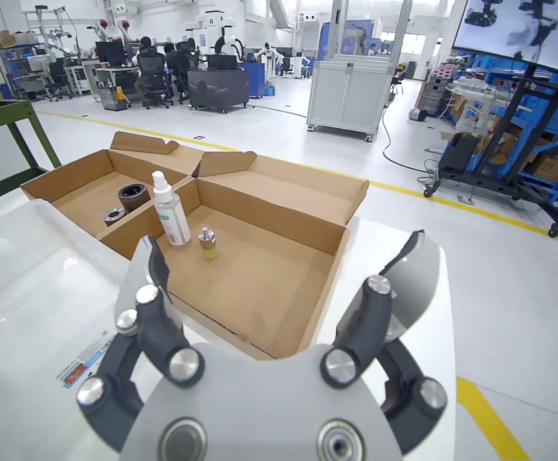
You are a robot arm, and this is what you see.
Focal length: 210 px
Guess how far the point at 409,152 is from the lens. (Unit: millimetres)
2501 millimetres.

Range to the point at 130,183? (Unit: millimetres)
547 millimetres.

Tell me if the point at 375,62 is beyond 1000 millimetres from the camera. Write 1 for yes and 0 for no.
1

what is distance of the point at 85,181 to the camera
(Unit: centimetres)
53.7 centimetres.

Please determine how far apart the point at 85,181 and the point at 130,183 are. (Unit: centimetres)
12.0 centimetres.

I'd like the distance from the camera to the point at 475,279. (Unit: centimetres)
110.1 centimetres.

